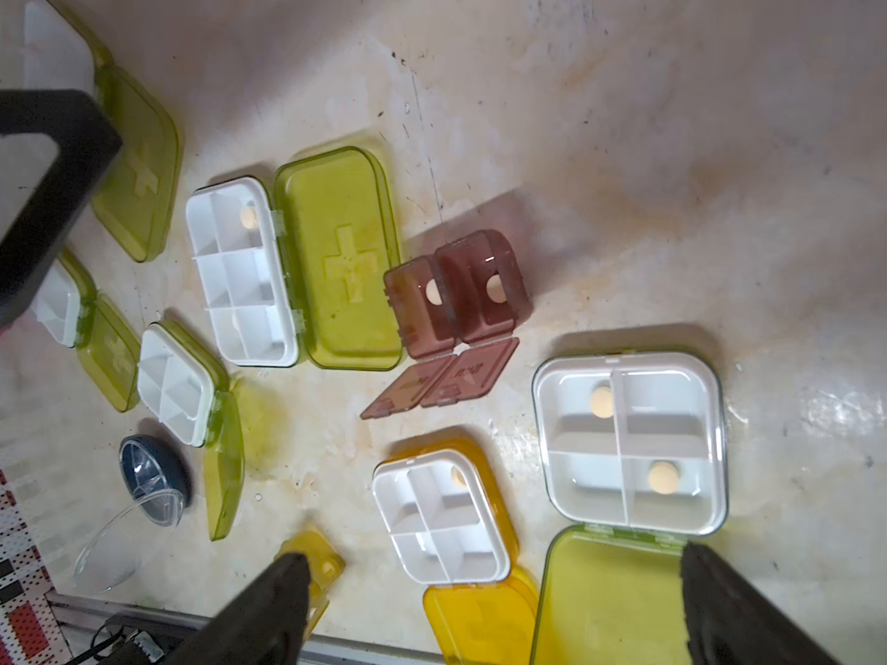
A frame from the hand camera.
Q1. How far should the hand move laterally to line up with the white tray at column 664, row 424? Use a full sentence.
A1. The horizontal offset in the image from the tool tip to the white tray at column 664, row 424 is 6.6cm to the right.

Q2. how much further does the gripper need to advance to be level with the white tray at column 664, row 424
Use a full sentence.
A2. The approach-axis offset between the TCP and the white tray at column 664, row 424 is 7.0cm.

